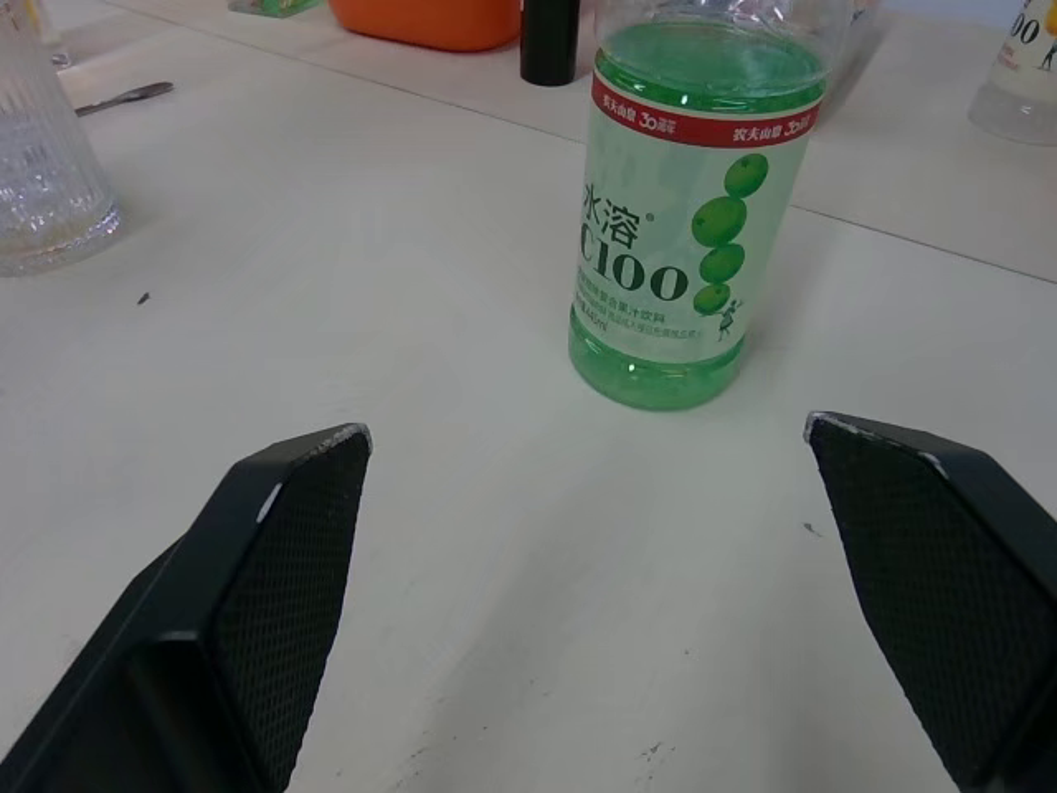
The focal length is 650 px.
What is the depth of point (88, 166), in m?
0.272
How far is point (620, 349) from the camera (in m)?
0.211
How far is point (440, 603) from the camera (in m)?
0.170
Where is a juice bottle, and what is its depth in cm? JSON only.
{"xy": [701, 215], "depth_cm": 17.0}
